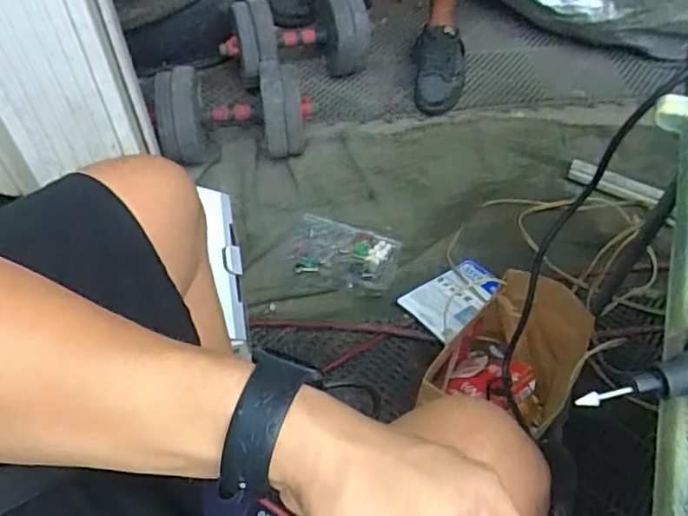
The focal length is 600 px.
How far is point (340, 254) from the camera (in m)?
1.098
